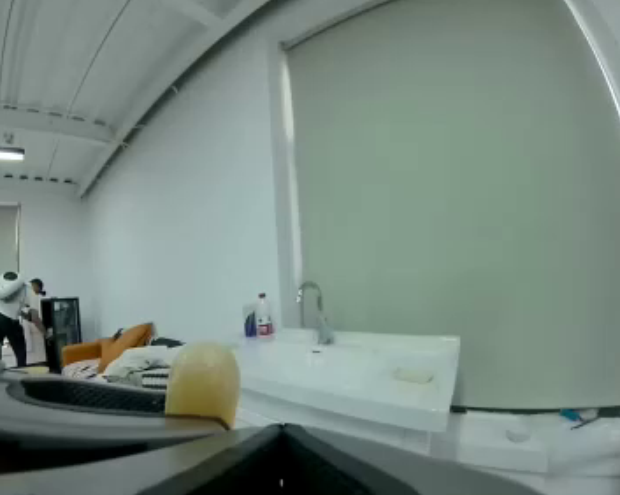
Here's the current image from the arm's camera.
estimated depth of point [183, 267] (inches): 66.5
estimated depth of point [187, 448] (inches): 2.6
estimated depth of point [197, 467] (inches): 2.1
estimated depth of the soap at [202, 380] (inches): 3.7
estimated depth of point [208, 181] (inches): 63.1
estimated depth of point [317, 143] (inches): 55.5
